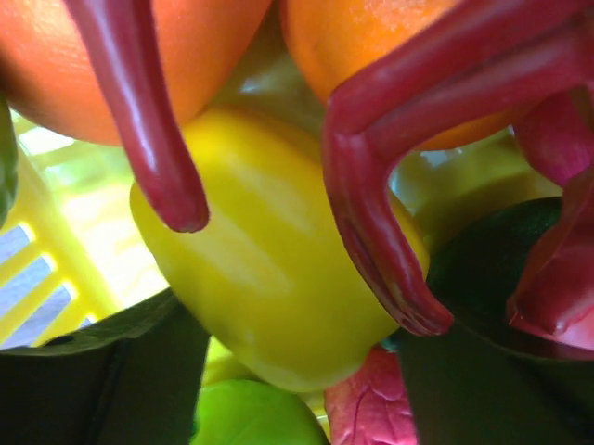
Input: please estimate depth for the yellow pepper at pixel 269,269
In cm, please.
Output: 9.2 cm
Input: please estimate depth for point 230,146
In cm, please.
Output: 8.9 cm
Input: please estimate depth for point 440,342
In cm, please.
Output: 9.1 cm
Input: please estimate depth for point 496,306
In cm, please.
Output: 11.7 cm
